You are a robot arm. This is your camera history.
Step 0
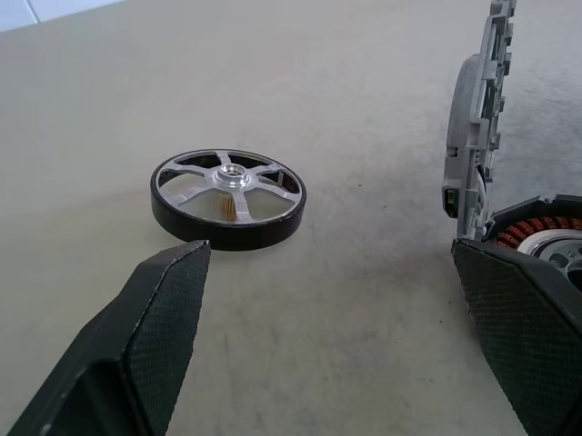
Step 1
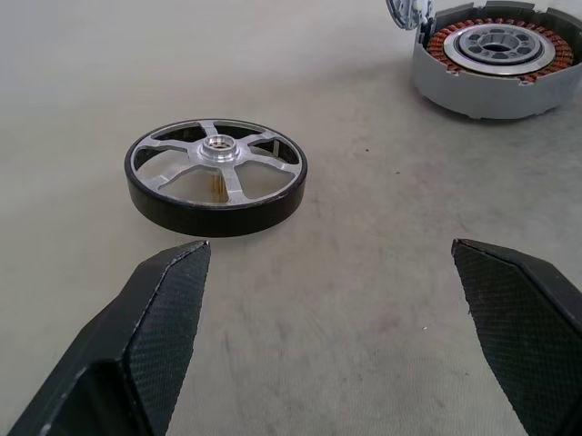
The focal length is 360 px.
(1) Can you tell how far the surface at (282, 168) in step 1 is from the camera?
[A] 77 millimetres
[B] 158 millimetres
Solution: [B]
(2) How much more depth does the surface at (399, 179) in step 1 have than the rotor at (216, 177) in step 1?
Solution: 24 millimetres.
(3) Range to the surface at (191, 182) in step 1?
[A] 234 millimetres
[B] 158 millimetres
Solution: [B]
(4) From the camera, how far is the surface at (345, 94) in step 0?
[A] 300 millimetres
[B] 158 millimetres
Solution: [A]
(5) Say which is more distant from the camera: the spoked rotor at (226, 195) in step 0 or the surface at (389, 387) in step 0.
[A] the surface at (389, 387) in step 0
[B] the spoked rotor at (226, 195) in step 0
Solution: [B]
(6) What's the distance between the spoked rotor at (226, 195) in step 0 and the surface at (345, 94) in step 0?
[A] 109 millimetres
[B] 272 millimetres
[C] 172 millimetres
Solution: [C]
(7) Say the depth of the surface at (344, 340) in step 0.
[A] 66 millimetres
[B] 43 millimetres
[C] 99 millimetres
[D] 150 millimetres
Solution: [D]
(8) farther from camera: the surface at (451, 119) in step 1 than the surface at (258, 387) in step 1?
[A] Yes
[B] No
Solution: [A]
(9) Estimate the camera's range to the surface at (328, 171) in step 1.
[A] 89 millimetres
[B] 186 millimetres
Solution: [B]
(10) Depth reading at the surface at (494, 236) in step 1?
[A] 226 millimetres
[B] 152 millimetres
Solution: [B]
